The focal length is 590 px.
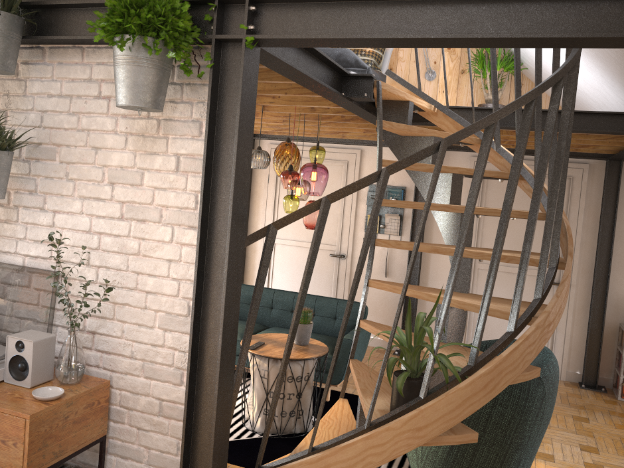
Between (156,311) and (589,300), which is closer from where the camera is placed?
(156,311)

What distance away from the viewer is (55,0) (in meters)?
2.45

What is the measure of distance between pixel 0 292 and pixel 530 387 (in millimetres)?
2767

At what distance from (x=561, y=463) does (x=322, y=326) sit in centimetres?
229

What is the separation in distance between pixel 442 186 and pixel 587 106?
8.03ft

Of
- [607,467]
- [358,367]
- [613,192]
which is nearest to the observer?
[358,367]

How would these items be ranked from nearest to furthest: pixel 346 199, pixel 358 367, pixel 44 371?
pixel 44 371 < pixel 358 367 < pixel 346 199

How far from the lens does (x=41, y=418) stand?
6.93ft

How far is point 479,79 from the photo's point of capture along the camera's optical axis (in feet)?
21.0

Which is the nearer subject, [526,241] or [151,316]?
[151,316]

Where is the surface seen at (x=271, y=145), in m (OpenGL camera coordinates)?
(-0.51, 1.11, -7.28)

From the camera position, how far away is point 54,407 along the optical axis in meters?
2.17

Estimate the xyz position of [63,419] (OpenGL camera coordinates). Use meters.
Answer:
(-0.93, -0.70, -2.22)

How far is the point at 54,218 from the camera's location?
256cm

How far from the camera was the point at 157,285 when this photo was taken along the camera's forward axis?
240cm

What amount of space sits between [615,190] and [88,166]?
5346 mm

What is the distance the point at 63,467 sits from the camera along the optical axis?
2510 mm

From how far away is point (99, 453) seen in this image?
2475mm

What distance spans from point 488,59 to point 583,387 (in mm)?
3459

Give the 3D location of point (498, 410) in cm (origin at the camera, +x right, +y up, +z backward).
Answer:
(104, -98, -330)

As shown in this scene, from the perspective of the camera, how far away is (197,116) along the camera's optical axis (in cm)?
230

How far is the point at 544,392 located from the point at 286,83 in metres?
2.34

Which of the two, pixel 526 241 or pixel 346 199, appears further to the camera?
pixel 346 199
